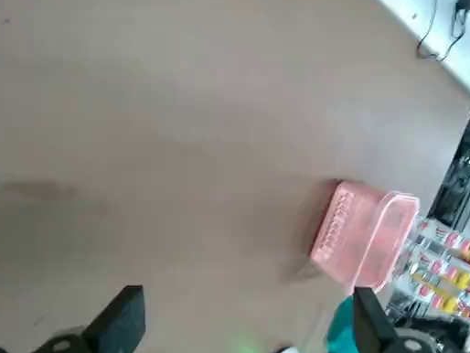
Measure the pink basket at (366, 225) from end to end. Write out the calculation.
Actual size ≈ 23.8 cm
Opposite edges: (341, 283), (380, 192)
Size in pixels = √((380 - 341)² + (283 - 192)²) = 99 px
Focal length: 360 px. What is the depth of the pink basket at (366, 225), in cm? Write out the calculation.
Distance from the camera = focal length · actual size / size in pixels = 360 · 23.8 / 99 = 86.5 cm
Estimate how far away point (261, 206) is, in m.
0.738
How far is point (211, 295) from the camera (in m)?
0.734
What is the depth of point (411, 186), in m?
1.217
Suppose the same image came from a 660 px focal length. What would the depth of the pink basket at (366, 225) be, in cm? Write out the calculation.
Distance from the camera = focal length · actual size / size in pixels = 660 · 23.8 / 99 = 158.7 cm
